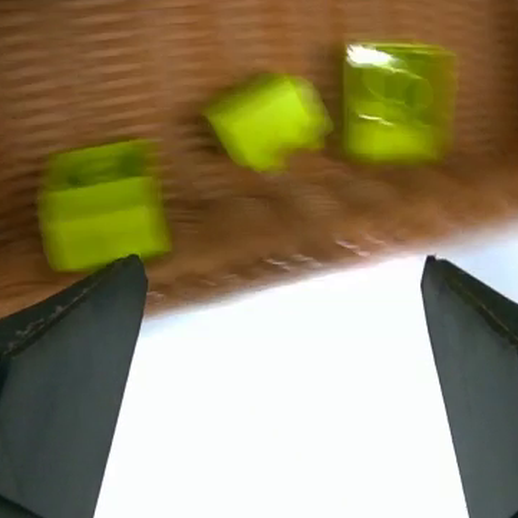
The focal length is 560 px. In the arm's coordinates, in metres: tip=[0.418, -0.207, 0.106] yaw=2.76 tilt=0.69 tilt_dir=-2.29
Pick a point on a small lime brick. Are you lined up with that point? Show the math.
Small lime brick: at (102, 210)
Going straight down, the gripper lands at: (247, 221)
Error right in the picture ≈ -0.047 m
Error up in the picture ≈ 0.009 m
Picture right, in the arm's axes = (cos(yaw), sin(yaw)) = (cos(2.76), sin(2.76)) = (-0.928, 0.372)
Picture up, in the arm's axes = (-sin(yaw), cos(yaw)) = (-0.372, -0.928)
Move = error right × picture right + error up × picture up = -0.047 × (-0.928, 0.372) + 0.009 × (-0.372, -0.928) = (0.040, -0.026) m
New position = tip + move = (0.418, -0.207) + (0.040, -0.026) = (0.458, -0.233) m
Distance to move = √(0.040² + (-0.026)²) = 0.048 m
Lined up (within 0.02 m)? 0.048 ≥ 0.02, so no
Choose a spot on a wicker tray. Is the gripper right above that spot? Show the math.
Wicker tray: at (48, 5)
Going straight down, the gripper lands at: (247, 221)
Error right in the picture ≈ -0.062 m
Error up in the picture ≈ 0.074 m
Picture right, in the arm's axes = (cos(yaw), sin(yaw)) = (cos(2.76), sin(2.76)) = (-0.928, 0.372)
Picture up, in the arm's axes = (-sin(yaw), cos(yaw)) = (-0.372, -0.928)
Move = error right × picture right + error up × picture up = -0.062 × (-0.928, 0.372) + 0.074 × (-0.372, -0.928) = (0.030, -0.092) m
New position = tip + move = (0.418, -0.207) + (0.030, -0.092) = (0.448, -0.299) m
Distance to move = √(0.030² + (-0.092)²) = 0.097 m
Lined up (within 0.02 m)? 0.097 ≥ 0.02, so no
